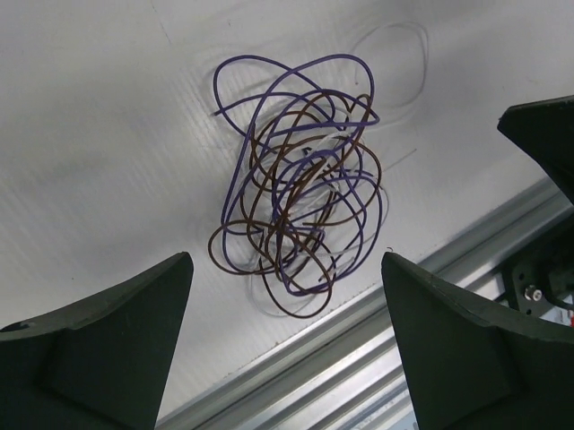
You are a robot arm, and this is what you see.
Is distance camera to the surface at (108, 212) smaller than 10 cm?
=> No.
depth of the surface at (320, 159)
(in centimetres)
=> About 21.2 cm.
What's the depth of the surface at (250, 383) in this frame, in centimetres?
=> Approximately 24.3 cm.
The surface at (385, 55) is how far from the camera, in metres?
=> Somewhere near 0.205 m.
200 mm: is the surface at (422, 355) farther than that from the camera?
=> No.
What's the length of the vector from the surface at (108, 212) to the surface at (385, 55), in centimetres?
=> Just about 18.2 cm.
